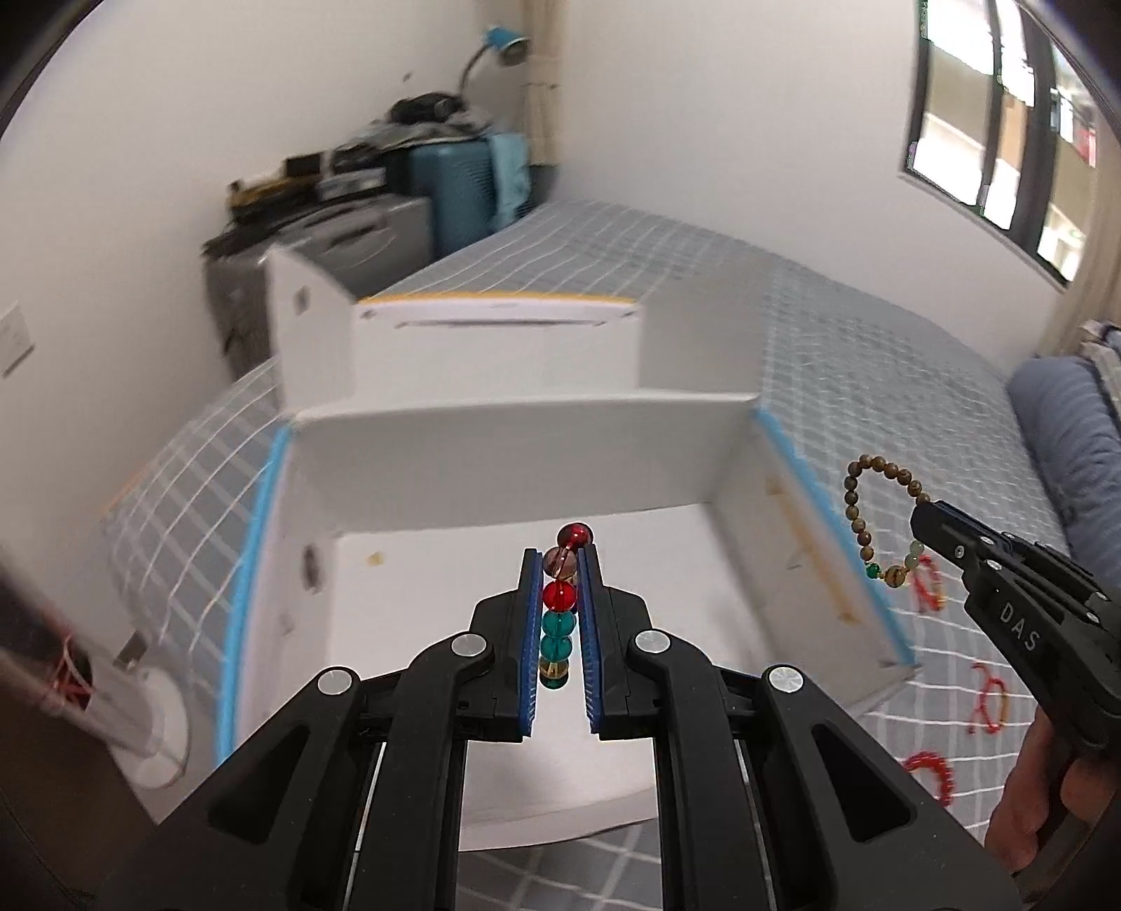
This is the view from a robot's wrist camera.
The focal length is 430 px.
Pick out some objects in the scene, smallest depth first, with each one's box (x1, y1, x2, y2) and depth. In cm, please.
white cardboard box: [221, 252, 915, 849], 27.2 cm
gray suitcase: [205, 194, 432, 378], 68.6 cm
blue suitcase: [409, 140, 497, 259], 80.1 cm
light blue towel: [487, 132, 531, 232], 89.1 cm

